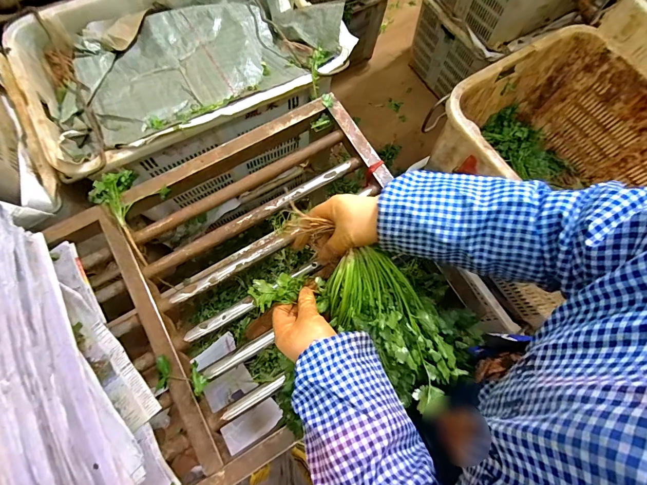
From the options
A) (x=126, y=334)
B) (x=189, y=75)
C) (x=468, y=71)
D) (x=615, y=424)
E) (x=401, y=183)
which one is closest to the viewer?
(x=615, y=424)

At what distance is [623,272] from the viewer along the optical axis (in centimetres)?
23.1

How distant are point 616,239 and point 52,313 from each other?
0.622 meters

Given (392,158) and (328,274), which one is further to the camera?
(392,158)

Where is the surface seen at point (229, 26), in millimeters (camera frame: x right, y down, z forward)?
(-237, -546, 815)

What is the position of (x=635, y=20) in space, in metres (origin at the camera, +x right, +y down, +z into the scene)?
(0.738, -0.523, 0.760)

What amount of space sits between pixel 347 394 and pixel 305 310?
11.6 cm

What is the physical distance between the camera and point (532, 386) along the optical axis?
24.2cm

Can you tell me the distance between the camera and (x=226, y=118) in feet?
2.263

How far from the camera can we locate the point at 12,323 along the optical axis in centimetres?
33.4

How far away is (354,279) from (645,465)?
0.305 m

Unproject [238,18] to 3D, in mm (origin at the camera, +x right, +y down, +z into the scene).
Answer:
(-217, -570, 819)

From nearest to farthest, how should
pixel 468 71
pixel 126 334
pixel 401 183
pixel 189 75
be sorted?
pixel 401 183 < pixel 126 334 < pixel 189 75 < pixel 468 71

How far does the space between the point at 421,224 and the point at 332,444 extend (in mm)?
245

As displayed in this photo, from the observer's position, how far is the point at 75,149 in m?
0.686

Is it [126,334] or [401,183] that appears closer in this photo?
[401,183]

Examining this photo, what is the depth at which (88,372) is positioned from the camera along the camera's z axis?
0.416 meters

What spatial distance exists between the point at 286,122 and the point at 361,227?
0.879 ft

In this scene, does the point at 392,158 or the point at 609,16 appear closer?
the point at 609,16

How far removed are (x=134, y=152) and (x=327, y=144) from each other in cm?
39.8

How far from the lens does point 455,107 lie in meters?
0.695

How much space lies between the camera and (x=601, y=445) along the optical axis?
157 mm

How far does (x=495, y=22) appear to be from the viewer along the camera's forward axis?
118.7 cm
